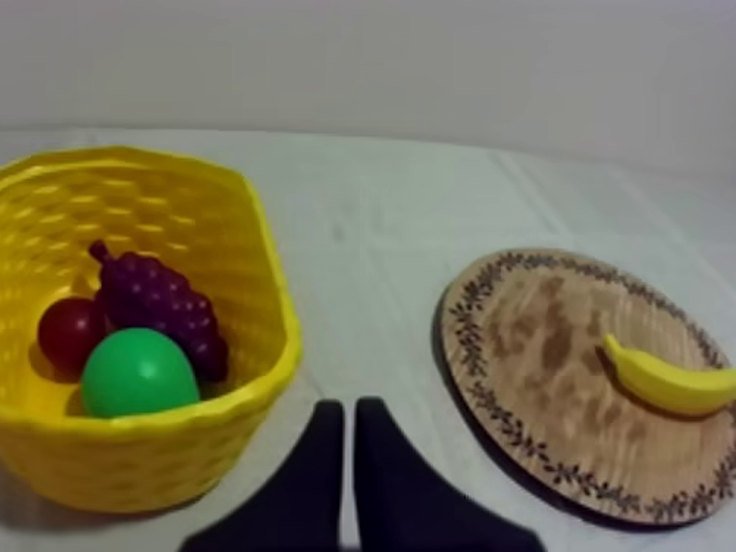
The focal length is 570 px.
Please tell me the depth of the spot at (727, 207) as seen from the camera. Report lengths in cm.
approx. 73.7 cm

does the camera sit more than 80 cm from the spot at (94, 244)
no

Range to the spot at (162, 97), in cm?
approx. 60.2 cm

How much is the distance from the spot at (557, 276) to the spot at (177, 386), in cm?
approx. 35.1 cm

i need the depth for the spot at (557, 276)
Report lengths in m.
approx. 0.497 m

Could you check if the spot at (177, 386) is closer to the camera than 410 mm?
yes

